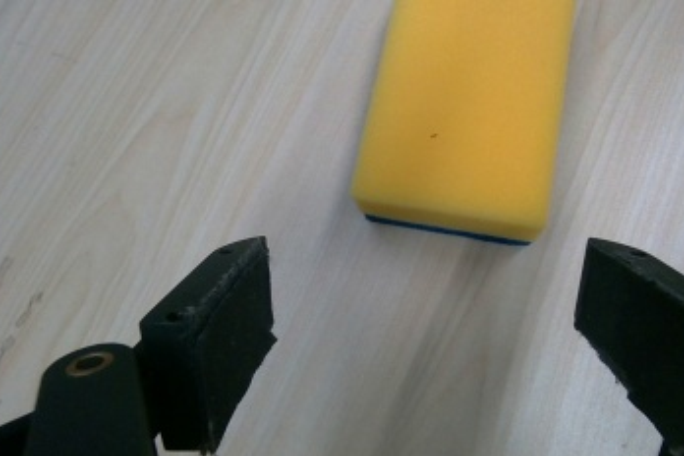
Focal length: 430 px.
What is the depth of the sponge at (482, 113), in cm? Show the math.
True span ~ 6.7 cm
Edge pixels: (373, 99), (558, 123)
Span in the image = sqrt((558 - 373)**2 + (123 - 99)**2) = 187 px
Distance from the camera = focal length * true span / span in the image = 430 * 6.7 / 187 = 15.4 cm
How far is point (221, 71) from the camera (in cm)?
21.4
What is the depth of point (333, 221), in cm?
18.8
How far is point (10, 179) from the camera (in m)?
0.218
